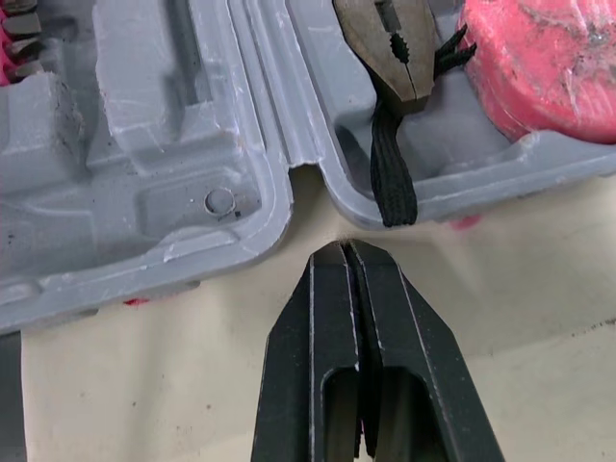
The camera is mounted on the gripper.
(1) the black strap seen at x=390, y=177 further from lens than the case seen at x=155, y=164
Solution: No
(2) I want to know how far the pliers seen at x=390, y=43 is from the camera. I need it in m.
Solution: 0.103 m from the camera.
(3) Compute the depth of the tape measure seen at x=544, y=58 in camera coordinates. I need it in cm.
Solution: 9.1 cm or so.
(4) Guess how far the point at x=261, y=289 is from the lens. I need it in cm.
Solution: 10.5 cm or so.
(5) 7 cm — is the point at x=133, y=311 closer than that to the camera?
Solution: No
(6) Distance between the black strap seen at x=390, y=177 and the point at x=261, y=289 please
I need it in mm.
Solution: 47 mm or so.
